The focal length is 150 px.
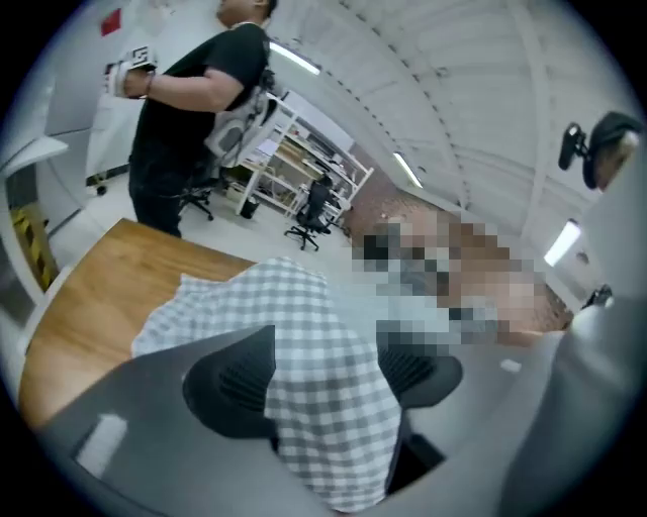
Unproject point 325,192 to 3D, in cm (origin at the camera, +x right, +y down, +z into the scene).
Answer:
(-1.7, -92.8, 207.8)

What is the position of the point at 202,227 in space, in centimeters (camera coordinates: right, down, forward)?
(-136.1, -32.8, 140.6)

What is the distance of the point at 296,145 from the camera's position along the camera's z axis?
255.8 centimetres

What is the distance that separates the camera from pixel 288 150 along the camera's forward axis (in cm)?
252.8

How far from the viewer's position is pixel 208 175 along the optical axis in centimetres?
116.3

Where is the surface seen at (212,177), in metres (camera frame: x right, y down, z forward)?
(-1.154, -0.819, 1.245)

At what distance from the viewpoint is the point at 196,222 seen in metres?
1.388

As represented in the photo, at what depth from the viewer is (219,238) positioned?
1.484 meters

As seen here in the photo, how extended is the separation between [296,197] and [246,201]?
128.0cm

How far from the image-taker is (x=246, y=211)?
2089 mm

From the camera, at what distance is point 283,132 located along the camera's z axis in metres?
2.267

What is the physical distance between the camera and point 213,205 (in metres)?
1.807

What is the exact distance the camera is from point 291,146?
2.508 m
